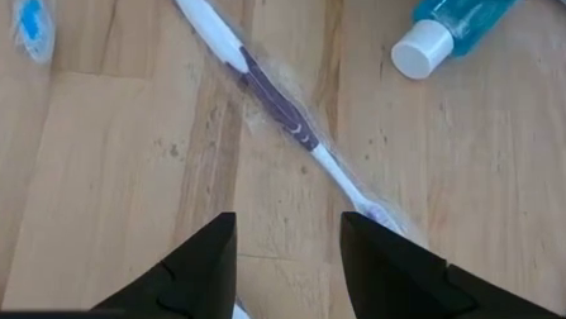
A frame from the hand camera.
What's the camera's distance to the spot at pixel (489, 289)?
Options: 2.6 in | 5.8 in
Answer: 2.6 in
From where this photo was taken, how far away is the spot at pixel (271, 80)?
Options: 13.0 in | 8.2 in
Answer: 8.2 in
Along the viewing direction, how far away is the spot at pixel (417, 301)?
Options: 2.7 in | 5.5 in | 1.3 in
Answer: 2.7 in
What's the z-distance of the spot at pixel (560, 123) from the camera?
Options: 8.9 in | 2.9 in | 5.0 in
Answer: 8.9 in
